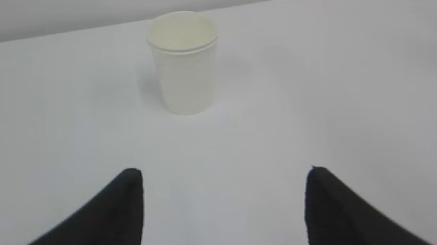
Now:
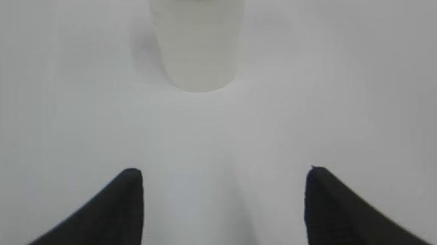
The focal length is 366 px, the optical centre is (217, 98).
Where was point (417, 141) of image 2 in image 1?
[329, 139]
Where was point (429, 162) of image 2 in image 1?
[336, 151]
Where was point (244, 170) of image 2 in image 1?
[219, 162]
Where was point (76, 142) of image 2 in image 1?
[108, 150]
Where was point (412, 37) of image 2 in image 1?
[334, 73]
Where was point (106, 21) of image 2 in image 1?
[119, 70]
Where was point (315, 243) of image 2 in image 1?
on the gripper
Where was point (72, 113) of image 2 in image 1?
[103, 133]
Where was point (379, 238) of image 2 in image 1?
on the gripper
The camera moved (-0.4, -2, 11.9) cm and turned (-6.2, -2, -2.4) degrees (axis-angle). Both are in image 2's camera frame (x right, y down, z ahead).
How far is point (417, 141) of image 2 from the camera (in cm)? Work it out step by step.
Match in image 1: (329, 139)
Lens distortion: small
Without the rotation = (329, 139) rotated by (6.2, 2, 2.4) degrees = (341, 104)
Shift in x = 341 - 417 = -76 px
Pixels from centre = 341 - 217 = 124 px
Depth = (focal length * move right - pixels from centre * move ahead) / shift = (366 * (-0.4) - 124 * 11.9) / (-76) = (-146.4 - 1475.6) / (-76) = -1622 / (-76) = 21.3 cm
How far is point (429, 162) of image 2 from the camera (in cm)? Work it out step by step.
Match in image 1: (336, 151)
Lens distortion: small
Without the rotation = (336, 151) rotated by (6.2, 2, 2.4) degrees = (347, 117)
Shift in x = 347 - 429 = -82 px
Pixels from centre = 347 - 217 = 130 px
Depth = (focal length * move right - pixels from centre * move ahead) / shift = (366 * (-0.4) - 130 * 11.9) / (-82) = (-146.4 - 1547) / (-82) = -1693.4 / (-82) = 20.7 cm
